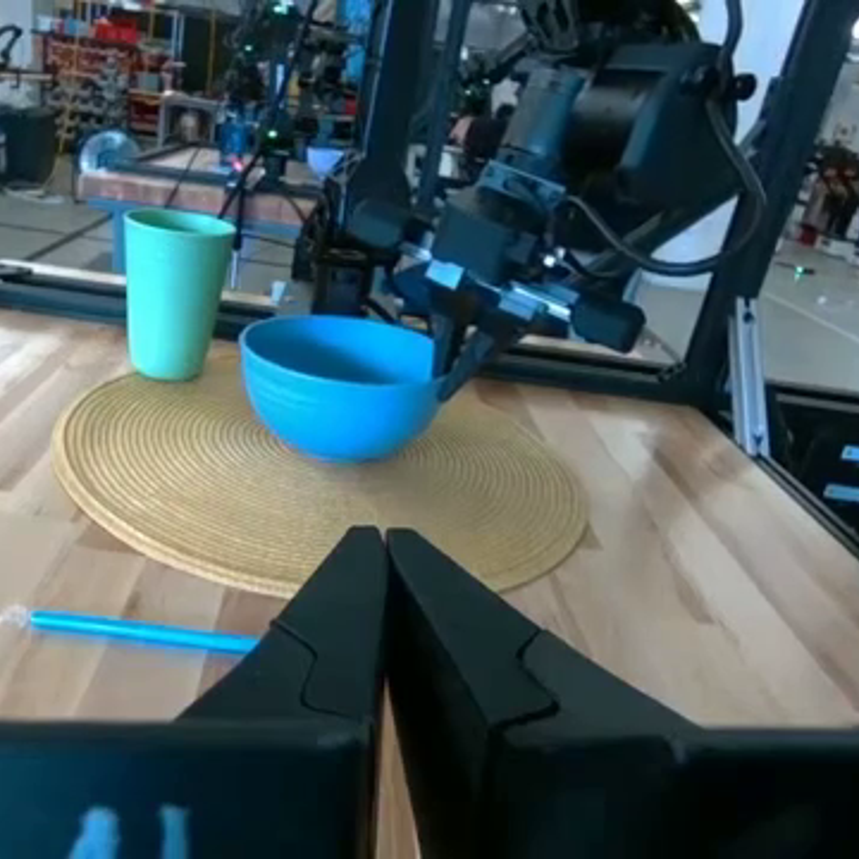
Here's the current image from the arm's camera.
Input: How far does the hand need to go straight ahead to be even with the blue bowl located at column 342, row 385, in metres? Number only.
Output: 0.373
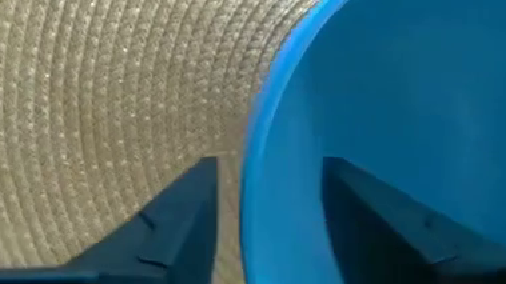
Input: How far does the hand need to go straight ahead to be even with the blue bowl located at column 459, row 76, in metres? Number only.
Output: 0.065
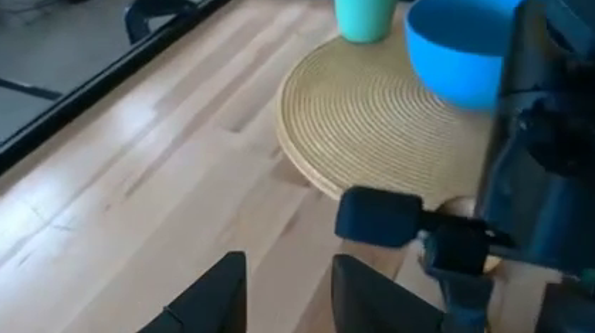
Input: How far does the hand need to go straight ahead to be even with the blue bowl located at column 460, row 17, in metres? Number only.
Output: 0.394
